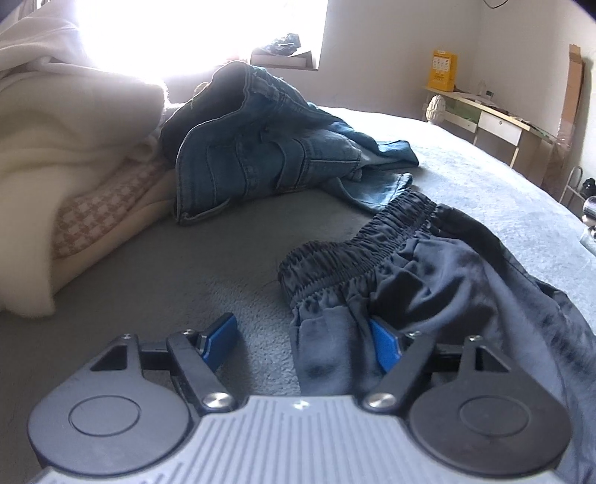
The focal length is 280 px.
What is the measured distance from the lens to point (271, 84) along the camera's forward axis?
223mm

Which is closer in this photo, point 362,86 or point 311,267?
point 311,267

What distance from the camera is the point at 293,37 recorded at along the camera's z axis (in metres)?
1.316

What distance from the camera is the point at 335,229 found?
0.230 meters

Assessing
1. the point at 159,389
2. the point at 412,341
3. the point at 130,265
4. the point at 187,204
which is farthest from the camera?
the point at 187,204

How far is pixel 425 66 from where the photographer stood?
52.33 inches

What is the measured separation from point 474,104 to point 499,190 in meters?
1.151

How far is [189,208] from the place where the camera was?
0.212 m

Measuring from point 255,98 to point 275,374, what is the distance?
0.210 m

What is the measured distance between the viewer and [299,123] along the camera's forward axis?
279 mm

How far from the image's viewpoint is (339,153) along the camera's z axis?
29.2 centimetres

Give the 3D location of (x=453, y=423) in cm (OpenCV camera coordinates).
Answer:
(3.4, 3.9, 4.6)

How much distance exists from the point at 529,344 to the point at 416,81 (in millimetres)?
1797

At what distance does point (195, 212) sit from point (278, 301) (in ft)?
0.373

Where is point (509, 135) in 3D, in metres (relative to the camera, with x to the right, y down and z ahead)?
(1.051, -0.588, 0.999)

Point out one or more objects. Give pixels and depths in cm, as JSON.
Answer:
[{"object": "pink-and-white houndstooth fabric", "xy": [97, 219], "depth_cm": 16.3}, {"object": "gathered elastic waistband", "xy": [385, 242], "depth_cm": 17.0}]

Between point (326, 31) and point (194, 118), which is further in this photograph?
point (326, 31)

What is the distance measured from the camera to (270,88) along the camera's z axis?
8.55 inches
